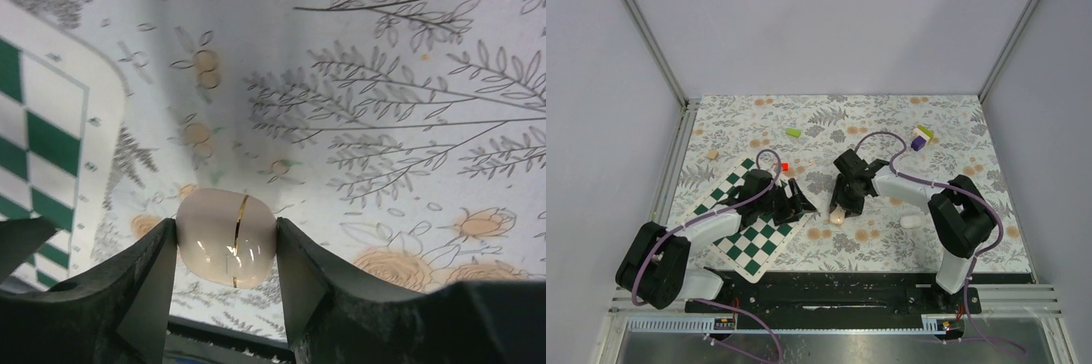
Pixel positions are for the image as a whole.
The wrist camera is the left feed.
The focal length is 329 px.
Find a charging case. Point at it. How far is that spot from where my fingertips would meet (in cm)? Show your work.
Where the fingertips would meet: at (226, 226), depth ≈ 14.9 cm
Charging case: at (215, 247), depth ≈ 13.1 cm
Ahead = object depth - fingertip depth = 13.1 - 14.9 = -1.8 cm
Right of the fingertips ≈ -0.4 cm
Down from the fingertips ≈ 0.6 cm
Distance = sqrt(ahead^2 + right^2 + down^2) = sqrt((-1.8)^2 + (-0.4)^2 + 0.6^2) = 1.9 cm
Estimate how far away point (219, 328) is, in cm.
29.3
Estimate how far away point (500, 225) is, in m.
0.138
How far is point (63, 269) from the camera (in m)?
0.321
